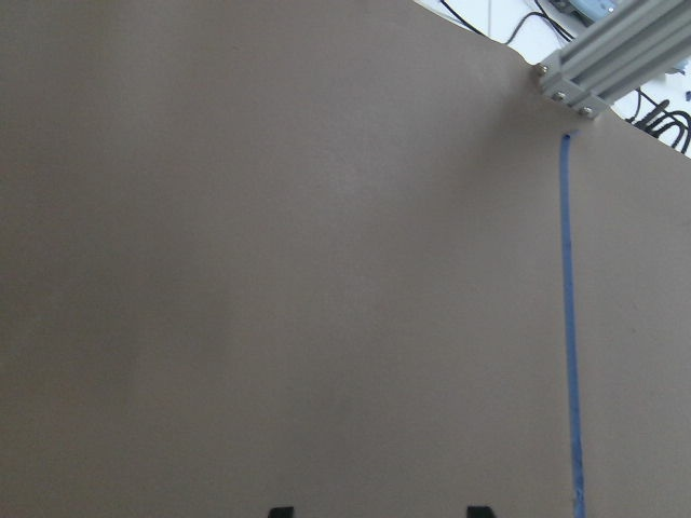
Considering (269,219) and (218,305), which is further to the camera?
(269,219)

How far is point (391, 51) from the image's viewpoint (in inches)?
14.36

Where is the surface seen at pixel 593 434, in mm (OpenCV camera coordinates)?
(170, 119, 345)

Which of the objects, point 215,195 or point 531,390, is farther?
point 531,390

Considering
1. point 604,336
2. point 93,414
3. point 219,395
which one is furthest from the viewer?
point 604,336

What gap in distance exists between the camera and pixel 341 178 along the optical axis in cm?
31.1

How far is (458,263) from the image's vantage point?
1.096 feet

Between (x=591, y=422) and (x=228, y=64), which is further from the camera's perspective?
(x=591, y=422)

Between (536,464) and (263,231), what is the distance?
222mm

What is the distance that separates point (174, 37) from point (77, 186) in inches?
4.26

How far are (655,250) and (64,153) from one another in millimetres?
462

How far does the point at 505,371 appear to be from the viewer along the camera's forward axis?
32.6 centimetres

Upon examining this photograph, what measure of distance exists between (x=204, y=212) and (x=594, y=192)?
333 mm

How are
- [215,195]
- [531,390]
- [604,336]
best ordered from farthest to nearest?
1. [604,336]
2. [531,390]
3. [215,195]

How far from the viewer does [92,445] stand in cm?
20.9

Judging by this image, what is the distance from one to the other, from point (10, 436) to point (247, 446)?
0.10m

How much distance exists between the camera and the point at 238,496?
9.04 inches

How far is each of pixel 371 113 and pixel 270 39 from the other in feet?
0.26

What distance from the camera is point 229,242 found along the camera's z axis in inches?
10.41

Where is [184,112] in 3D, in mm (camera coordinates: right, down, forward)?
(-89, -82, 275)

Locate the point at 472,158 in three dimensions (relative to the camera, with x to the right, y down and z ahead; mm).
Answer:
(93, -77, 371)

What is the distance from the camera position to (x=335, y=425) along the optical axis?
26.1cm

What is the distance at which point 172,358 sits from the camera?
23.4 cm
